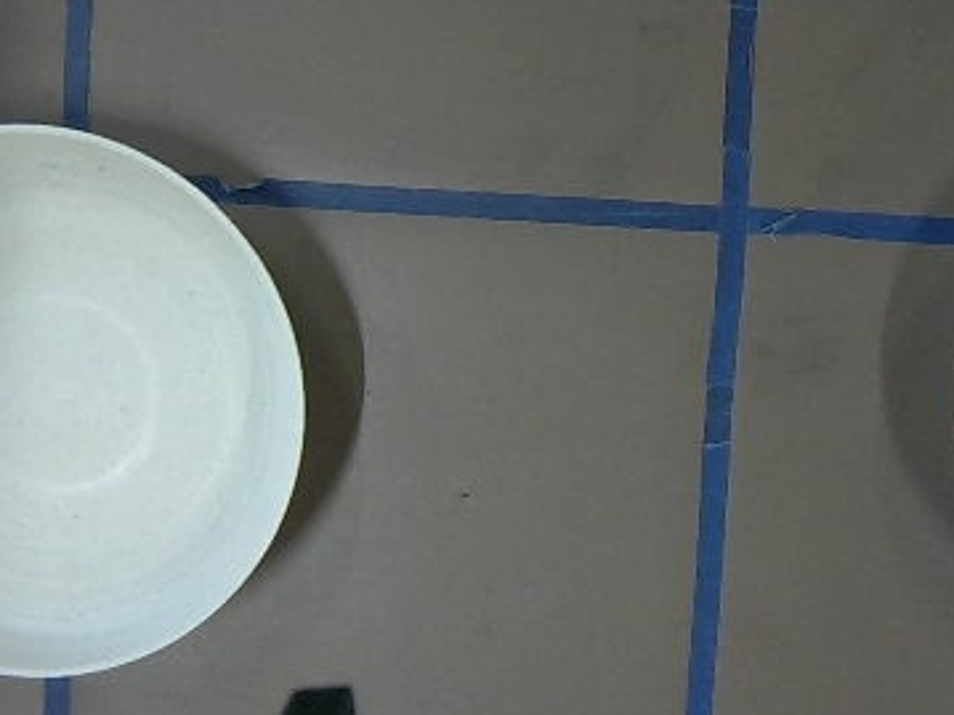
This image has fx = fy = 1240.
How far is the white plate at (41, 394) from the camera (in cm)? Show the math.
Real span ≈ 19.9 cm
Opposite edges: (41, 128), (41, 673)
Span in the image = 673 − 128 = 545 px
Depth = focal length × real span / span in the image = 1240 × 19.9 / 545 = 45.3 cm
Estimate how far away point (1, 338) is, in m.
0.463
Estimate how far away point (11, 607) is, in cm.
46.4
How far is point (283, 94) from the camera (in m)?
0.459
